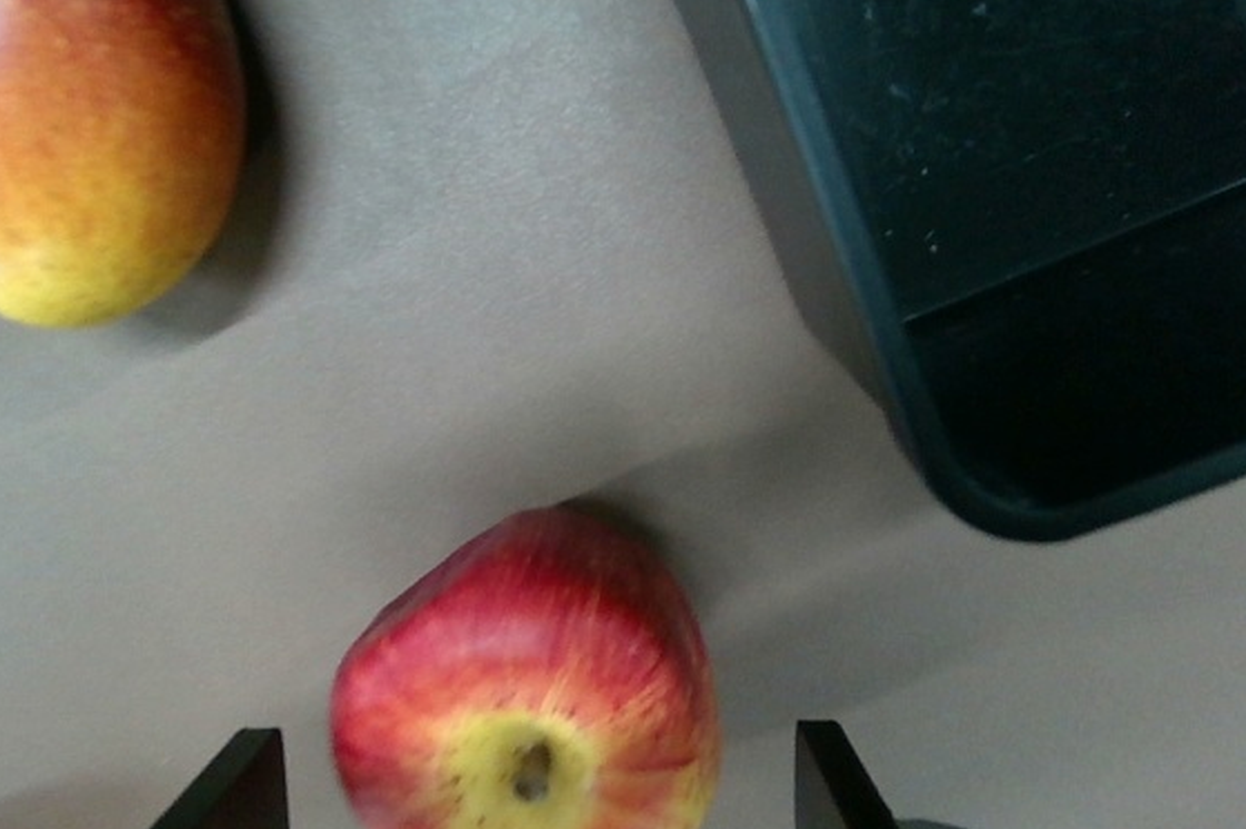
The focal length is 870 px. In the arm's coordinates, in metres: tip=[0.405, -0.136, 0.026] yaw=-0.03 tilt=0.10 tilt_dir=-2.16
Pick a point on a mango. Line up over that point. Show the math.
Mango: pixel (59, 88)
Spot straight below the gripper: (545, 744)
Offset right in the picture ≈ -0.073 m
Offset up in the picture ≈ 0.119 m
Picture right, in the arm's axes = (cos(yaw), sin(yaw)) = (cos(-0.03), sin(-0.03)) = (1.000, -0.030)
Picture up, in the arm's axes = (-sin(yaw), cos(yaw)) = (0.030, 1.000)
Move = offset right × picture right + offset up × picture up = -0.073 × (1.000, -0.030) + 0.119 × (0.030, 1.000) = (-0.069, 0.121) m
New position = tip + move = (0.405, -0.136) + (-0.069, 0.121) = (0.336, -0.015) m
Distance to move = √((-0.069)² + 0.121²) = 0.139 m
Lined up to begin with (within 0.02 m)? 0.139 ≥ 0.02, so no
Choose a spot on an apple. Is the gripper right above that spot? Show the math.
Apple: pixel (524, 754)
Spot straight below the gripper: (545, 744)
Offset right in the picture ≈ 0.000 m
Offset up in the picture ≈ 0.011 m
Picture right, in the arm's axes = (cos(yaw), sin(yaw)) = (cos(-0.03), sin(-0.03)) = (1.000, -0.030)
Picture up, in the arm's axes = (-sin(yaw), cos(yaw)) = (0.030, 1.000)
Move = offset right × picture right + offset up × picture up = 0.000 × (1.000, -0.030) + 0.011 × (0.030, 1.000) = (0.000, 0.011) m
New position = tip + move = (0.405, -0.136) + (0.000, 0.011) = (0.405, -0.125) m
Distance to move = √(0.000² + 0.011²) = 0.011 m
Lined up (within 0.02 m)? 0.011 < 0.02, so yes
